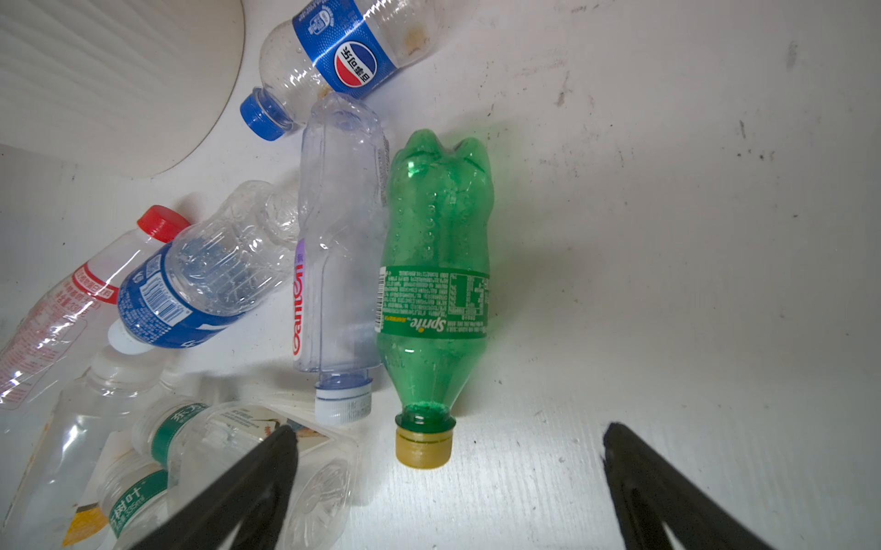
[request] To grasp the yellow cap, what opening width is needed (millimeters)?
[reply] 16 mm
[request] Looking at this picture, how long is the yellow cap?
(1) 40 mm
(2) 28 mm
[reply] 2
